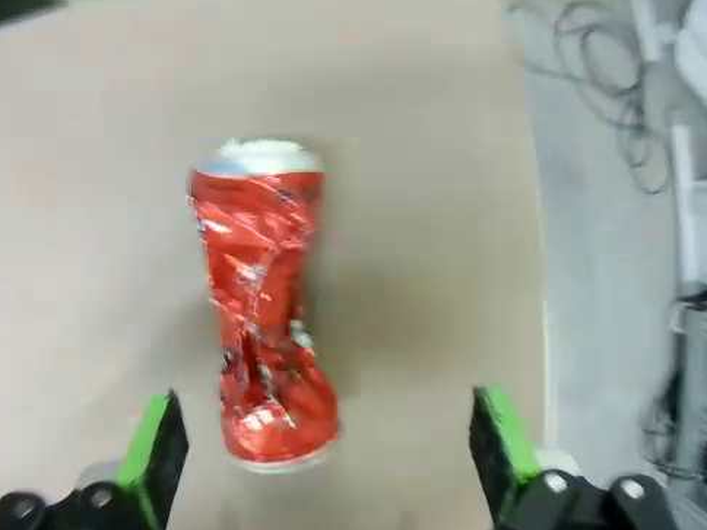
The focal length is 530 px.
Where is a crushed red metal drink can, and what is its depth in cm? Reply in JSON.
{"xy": [257, 189], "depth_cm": 18.1}
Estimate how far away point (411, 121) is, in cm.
23.2
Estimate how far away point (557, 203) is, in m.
1.154
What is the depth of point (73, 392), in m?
0.236
